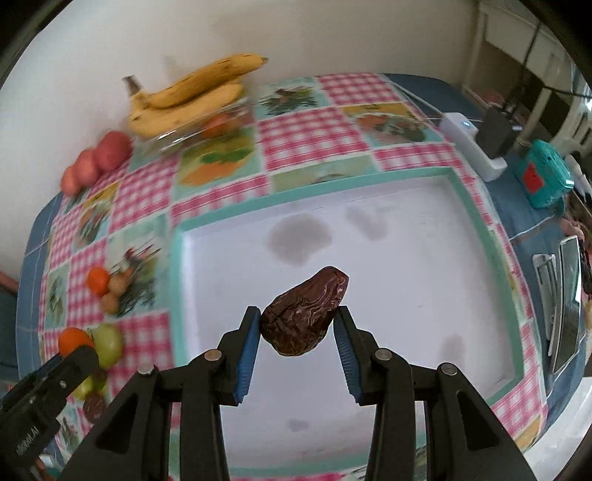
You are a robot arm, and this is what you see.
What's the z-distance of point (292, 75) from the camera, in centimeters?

about 32.7 cm

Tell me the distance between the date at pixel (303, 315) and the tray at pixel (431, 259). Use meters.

about 0.146 m

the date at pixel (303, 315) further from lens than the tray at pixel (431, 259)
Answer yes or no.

no

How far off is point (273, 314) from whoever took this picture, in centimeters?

about 10.9 cm

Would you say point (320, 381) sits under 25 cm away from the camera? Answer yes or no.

yes

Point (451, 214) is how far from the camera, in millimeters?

about 196 mm

